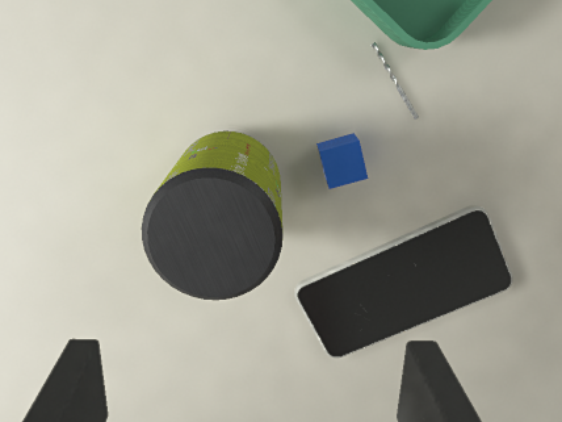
[request] Distance from the phone @ column 406, row 281 to the can @ column 217, row 218? [millimetres] Answer in a sentence.
[reply] The distance of the can @ column 217, row 218 from the phone @ column 406, row 281 is about 183 mm.
[request] what is distance between point column 12, row 212 and the cube @ column 342, row 161
[millimetres] Answer in a sentence.
[reply] Measured in 3D, the distance from point column 12, row 212 to the cube @ column 342, row 161 is 242 mm.
[request] The can @ column 217, row 218 vs the cube @ column 342, row 161, which is nearer the lens? Answer in a sentence.
[reply] Between the can @ column 217, row 218 and the cube @ column 342, row 161, the one more in the foreground is the can.
[request] the depth at point column 537, row 36? [millimetres] Answer in a sentence.
[reply] Point column 537, row 36 appears at a camera distance of 347 mm.
[request] How far does the camera sit from point column 436, row 259? [millimetres] Answer in a sentence.
[reply] Looking through the camera, point column 436, row 259 is about 386 mm away.
